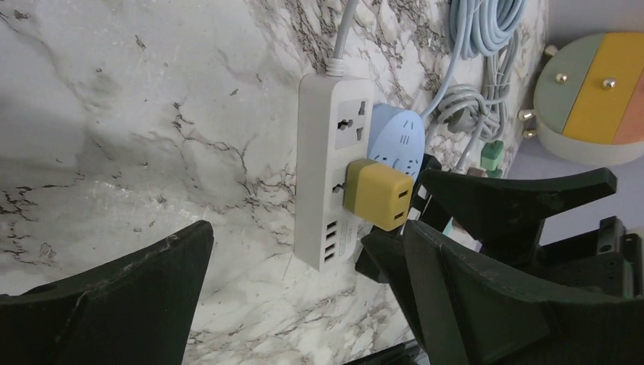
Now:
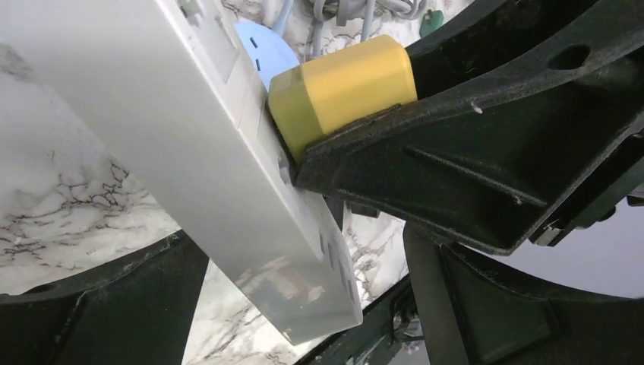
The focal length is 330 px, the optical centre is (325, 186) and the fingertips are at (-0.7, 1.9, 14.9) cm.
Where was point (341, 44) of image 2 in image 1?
[439, 141]
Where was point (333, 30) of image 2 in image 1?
[439, 130]
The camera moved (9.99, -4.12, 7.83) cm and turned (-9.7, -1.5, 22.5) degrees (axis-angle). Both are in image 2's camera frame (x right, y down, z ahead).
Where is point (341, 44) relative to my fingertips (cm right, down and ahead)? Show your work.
Same point in image 1: (439, 141)
Lens distortion: small
With the camera's turn undone = (439, 141) rotated by (9.7, 1.5, -22.5) degrees = (416, 38)
Parallax in x = 416 − 341 = 75 px
Pixels from centre = 416 − 325 = 91 px
Depth = (focal length × move right − pixels from centre × move ahead) / parallax = (330 × 9.99 − 91 × 7.83) / 75 = (3296.7 − 712.53) / 75 = 2584.17 / 75 = 34.5 cm
Right of the camera = (x − centre x) × depth / focal length = (341 − 325) × 34.5 / 330 = 1.7 cm
Down from the camera = (y − centre y) × depth / focal length = (44 − 186) × 34.5 / 330 = -14.8 cm
From the fingertips = (right, down, depth) − fingertips = (1.7, -14.8, 34.5) − (-0.7, 1.9, 14.9) = (2.4, -16.7, 19.6) cm
Between the fingers? no
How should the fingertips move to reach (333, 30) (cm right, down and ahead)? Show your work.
Same point in image 1: (439, 130)
Lens distortion: small
With the camera's turn undone = (439, 130) rotated by (9.7, 1.5, -22.5) degrees = (412, 26)
Parallax in x = 412 − 333 = 79 px
Pixels from centre = 412 − 325 = 87 px
Depth = (focal length × move right − pixels from centre × move ahead) / parallax = (330 × 9.99 − 87 × 7.83) / 79 = (3296.7 − 681.21) / 79 = 2615.49 / 79 = 33.1 cm
Right of the camera = (x − centre x) × depth / focal length = (333 − 325) × 33.1 / 330 = 0.8 cm
Down from the camera = (y − centre y) × depth / focal length = (30 − 186) × 33.1 / 330 = -15.6 cm
From the fingertips = (right, down, depth) − fingertips = (0.8, -15.6, 33.1) − (-0.7, 1.9, 14.9) = (1.5, -17.5, 18.2) cm
Between the fingers? no
